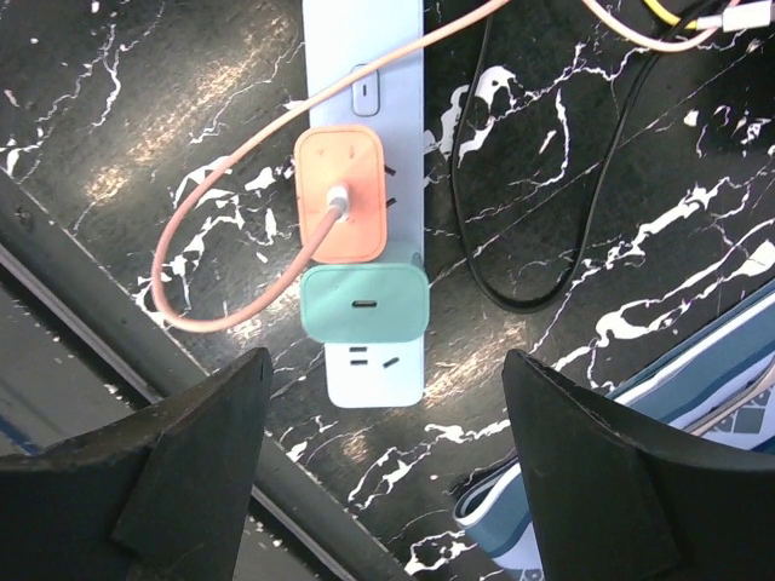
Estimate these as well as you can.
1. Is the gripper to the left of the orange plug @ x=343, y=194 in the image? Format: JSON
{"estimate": false}
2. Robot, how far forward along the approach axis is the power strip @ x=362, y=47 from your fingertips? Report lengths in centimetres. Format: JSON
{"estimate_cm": 10.0}
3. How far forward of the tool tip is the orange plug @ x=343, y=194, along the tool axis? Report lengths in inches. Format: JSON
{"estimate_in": 1.0}
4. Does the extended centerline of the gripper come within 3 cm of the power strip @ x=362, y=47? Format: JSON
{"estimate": false}
